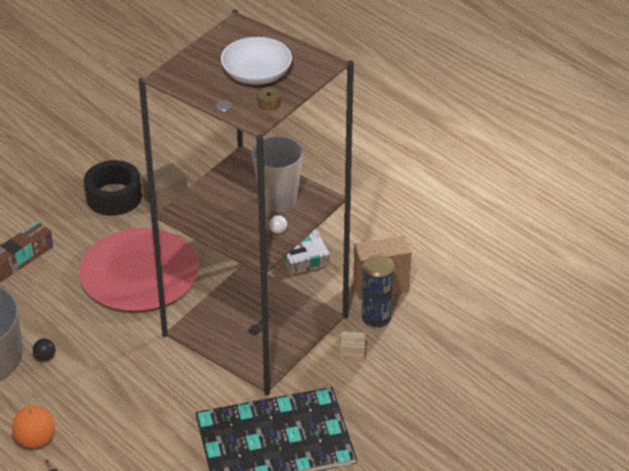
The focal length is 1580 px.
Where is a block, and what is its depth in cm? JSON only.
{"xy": [352, 347], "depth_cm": 268.4}
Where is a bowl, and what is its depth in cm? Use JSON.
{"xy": [256, 60], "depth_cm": 240.7}
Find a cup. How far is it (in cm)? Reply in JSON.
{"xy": [280, 172], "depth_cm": 249.7}
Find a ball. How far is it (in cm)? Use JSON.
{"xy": [43, 349], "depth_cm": 268.3}
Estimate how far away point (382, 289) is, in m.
2.702
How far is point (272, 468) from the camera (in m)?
2.522
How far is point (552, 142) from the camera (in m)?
3.147
